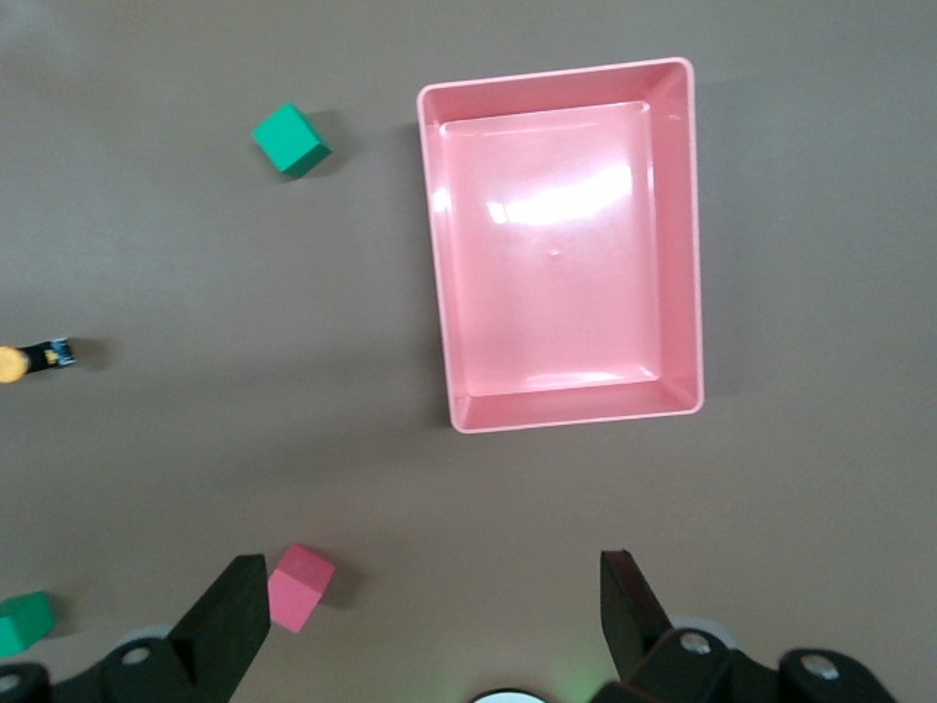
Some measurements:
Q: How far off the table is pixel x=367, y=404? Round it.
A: about 0.00 m
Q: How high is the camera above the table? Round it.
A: about 0.62 m
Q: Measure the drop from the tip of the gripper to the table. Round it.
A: about 0.47 m
